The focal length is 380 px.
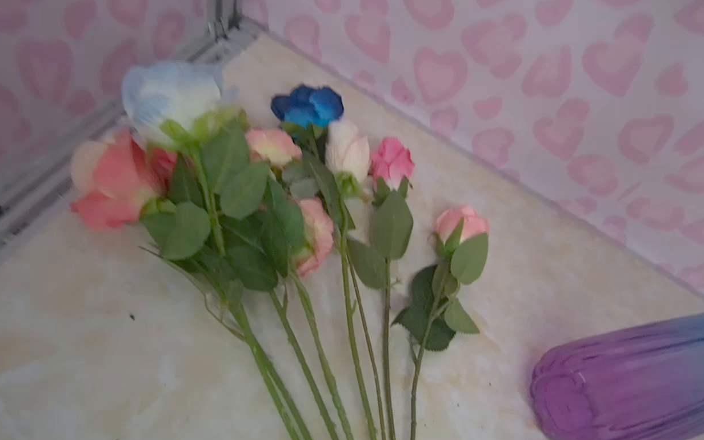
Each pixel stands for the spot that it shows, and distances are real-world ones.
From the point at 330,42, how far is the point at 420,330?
39.4 centimetres

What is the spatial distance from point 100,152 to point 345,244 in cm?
20.2

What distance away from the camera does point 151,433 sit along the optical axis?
265mm

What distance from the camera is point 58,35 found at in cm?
37.8

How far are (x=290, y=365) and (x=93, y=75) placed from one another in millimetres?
347

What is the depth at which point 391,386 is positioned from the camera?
1.074 ft

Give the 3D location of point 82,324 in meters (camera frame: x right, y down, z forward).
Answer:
(-0.196, 0.073, 0.292)

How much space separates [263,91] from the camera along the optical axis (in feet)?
1.599

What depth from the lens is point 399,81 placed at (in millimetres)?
548

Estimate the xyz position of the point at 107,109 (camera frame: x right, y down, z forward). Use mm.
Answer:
(-266, -110, 459)

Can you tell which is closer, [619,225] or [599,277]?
[599,277]

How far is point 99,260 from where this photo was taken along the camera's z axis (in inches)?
12.61

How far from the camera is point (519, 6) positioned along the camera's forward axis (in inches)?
17.18

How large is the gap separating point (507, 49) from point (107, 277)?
471mm

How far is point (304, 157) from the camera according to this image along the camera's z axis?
377 millimetres

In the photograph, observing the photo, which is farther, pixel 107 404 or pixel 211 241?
pixel 211 241

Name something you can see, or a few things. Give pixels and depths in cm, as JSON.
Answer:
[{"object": "pale blue-white bloom", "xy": [170, 95], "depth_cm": 30.6}, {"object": "loose green-stemmed artificial flowers", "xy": [309, 248], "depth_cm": 33.9}, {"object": "cream marbled bench", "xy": [25, 420], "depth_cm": 25.3}, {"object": "small pink bud", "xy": [470, 227], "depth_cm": 40.4}, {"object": "dark blue bloom", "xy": [306, 106], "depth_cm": 41.6}]

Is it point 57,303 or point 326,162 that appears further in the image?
point 326,162
